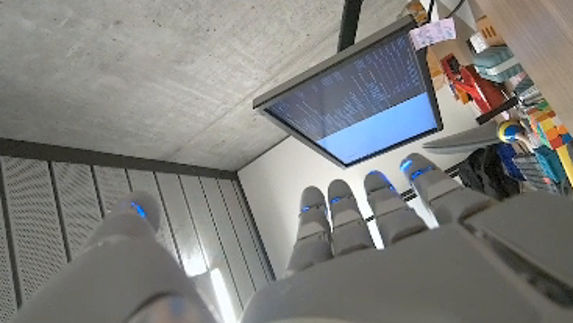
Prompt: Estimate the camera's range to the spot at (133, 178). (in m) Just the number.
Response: 1.90

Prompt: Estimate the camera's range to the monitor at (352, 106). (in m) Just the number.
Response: 0.88

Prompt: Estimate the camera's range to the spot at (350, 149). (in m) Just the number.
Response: 1.13

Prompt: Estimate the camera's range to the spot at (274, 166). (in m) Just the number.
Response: 2.68

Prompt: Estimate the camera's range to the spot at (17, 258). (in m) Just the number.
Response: 1.28

